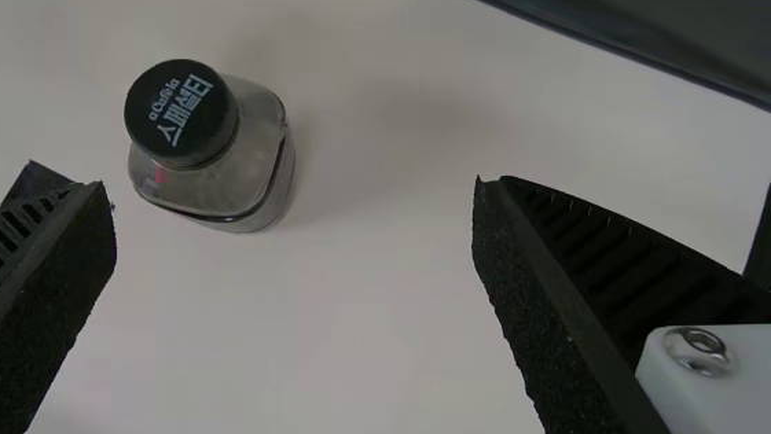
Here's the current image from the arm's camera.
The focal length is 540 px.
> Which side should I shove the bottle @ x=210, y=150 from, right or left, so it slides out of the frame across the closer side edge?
right
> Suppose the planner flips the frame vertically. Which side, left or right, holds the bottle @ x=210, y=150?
left
